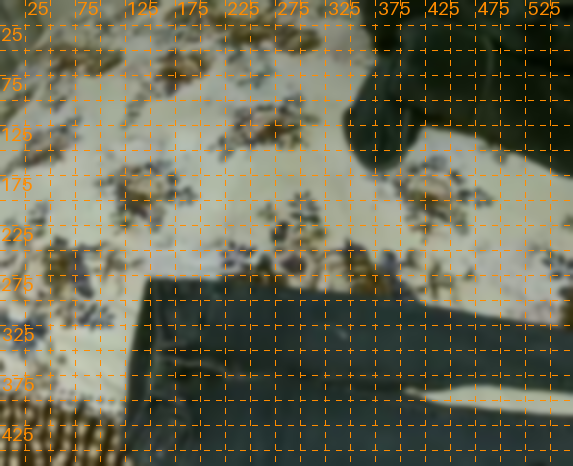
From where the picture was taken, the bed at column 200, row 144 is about 137 cm away.
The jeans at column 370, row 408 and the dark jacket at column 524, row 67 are 90 cm apart.
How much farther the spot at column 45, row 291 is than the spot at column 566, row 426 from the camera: 31 cm.
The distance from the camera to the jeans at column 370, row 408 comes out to 86 cm.
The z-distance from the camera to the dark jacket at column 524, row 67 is 116 cm.
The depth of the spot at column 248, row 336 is 97 cm.
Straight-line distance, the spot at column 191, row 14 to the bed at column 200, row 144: 87 cm.
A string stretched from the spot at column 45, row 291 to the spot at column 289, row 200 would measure 60 cm.
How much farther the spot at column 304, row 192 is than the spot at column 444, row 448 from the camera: 42 cm.
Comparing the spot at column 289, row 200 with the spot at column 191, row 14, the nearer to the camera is the spot at column 289, row 200.
